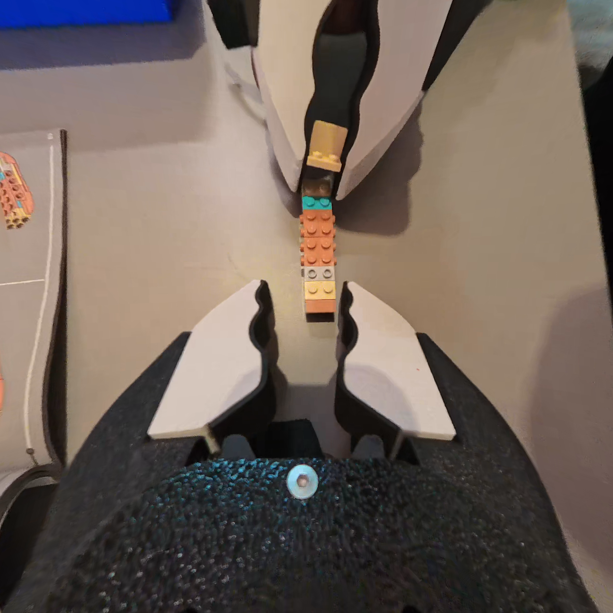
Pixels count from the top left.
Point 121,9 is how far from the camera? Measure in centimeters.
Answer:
about 16.1 cm
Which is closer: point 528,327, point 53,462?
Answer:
point 53,462
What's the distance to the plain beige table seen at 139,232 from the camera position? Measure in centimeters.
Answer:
about 14.8 cm
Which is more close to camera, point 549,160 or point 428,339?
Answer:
point 428,339
